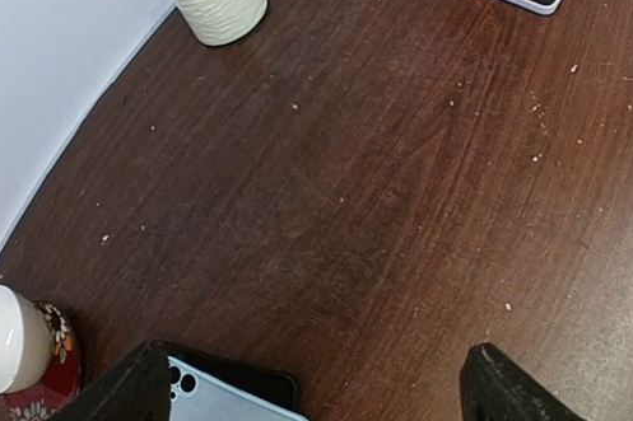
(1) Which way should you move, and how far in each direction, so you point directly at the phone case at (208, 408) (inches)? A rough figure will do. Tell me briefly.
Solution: Approximately 3 inches left and 9 inches down.
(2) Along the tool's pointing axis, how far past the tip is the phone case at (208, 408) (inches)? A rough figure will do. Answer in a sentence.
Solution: I'd say 5 inches.
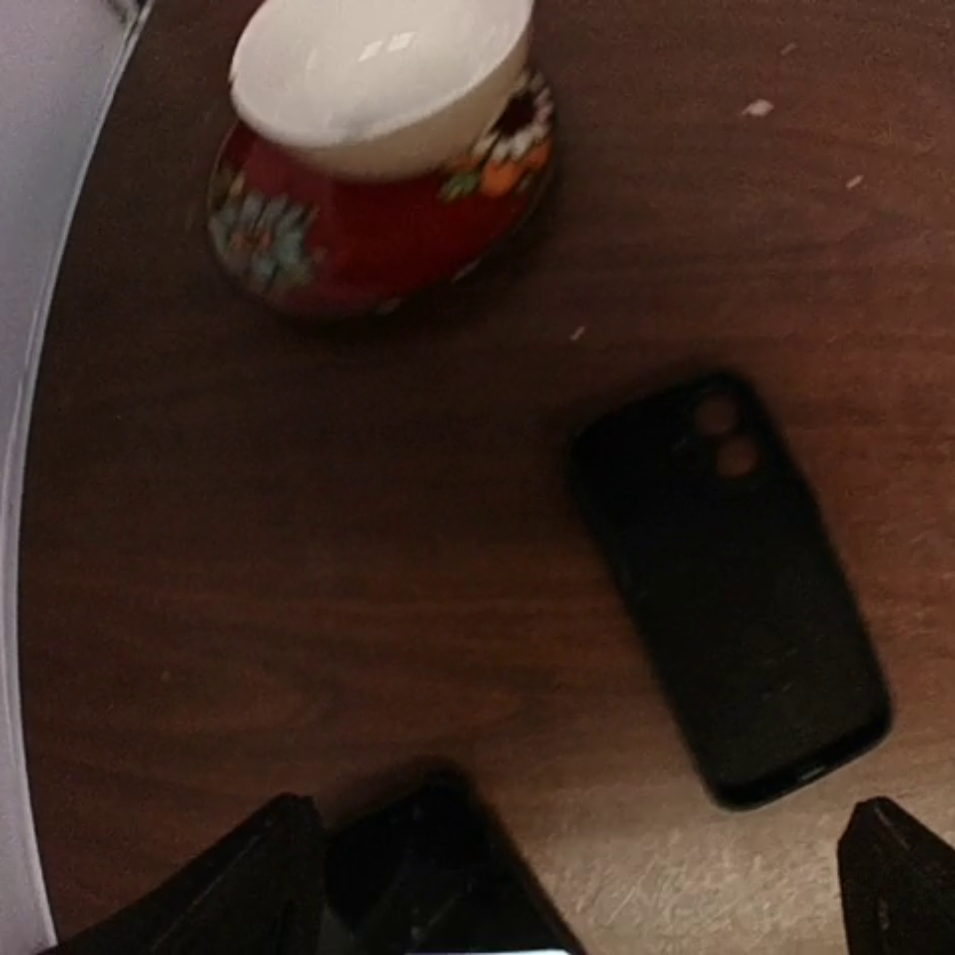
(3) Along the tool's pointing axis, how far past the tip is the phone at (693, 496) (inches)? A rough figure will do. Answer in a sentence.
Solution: I'd say 6 inches.
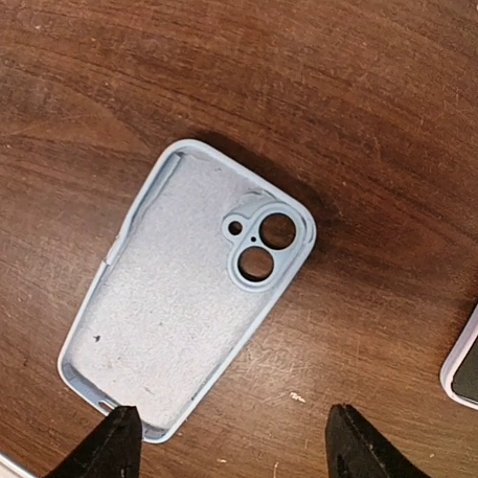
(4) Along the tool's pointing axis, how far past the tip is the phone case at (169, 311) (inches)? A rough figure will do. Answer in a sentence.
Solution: I'd say 3 inches.
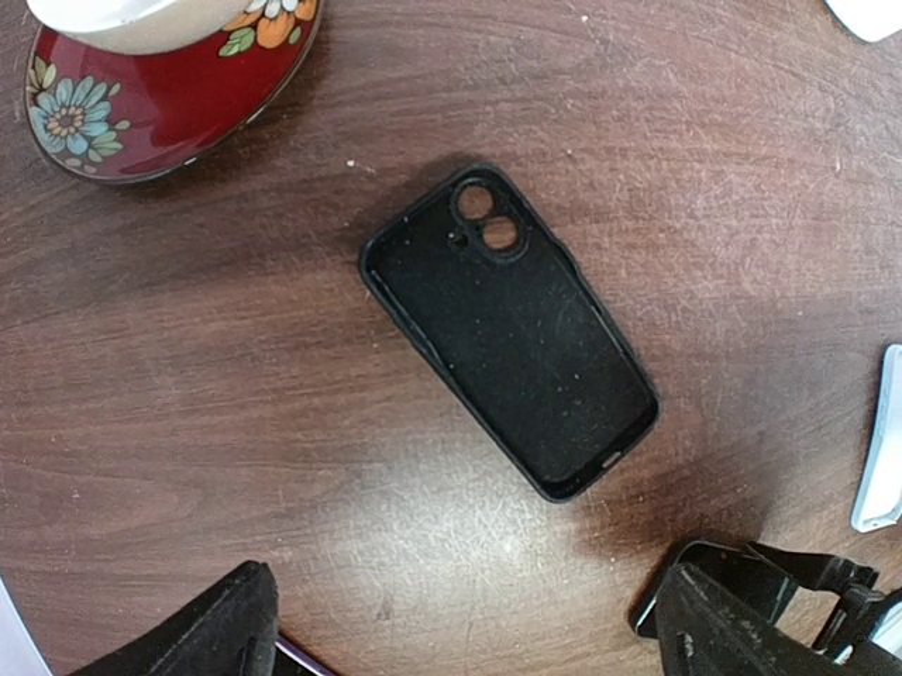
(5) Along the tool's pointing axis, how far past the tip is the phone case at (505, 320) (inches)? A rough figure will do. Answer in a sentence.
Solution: I'd say 5 inches.
